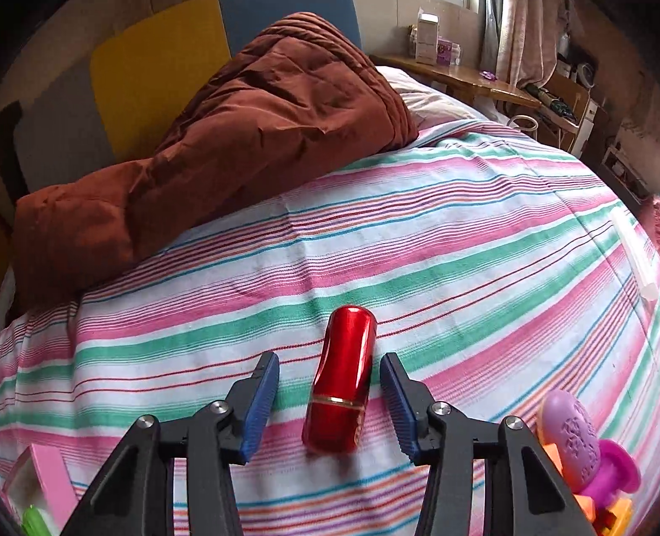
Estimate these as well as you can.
pixel x=414, y=504 range from camera (m) = 0.079
pixel x=348, y=192 depth (m) = 0.208
pixel x=502, y=387 distance to camera (m) = 0.112
measured depth of pixel x=217, y=294 (m) = 0.154
further back: pixel x=502, y=286 or pixel x=418, y=106 = pixel x=418, y=106
distance from camera to pixel x=309, y=244 (m) = 0.175
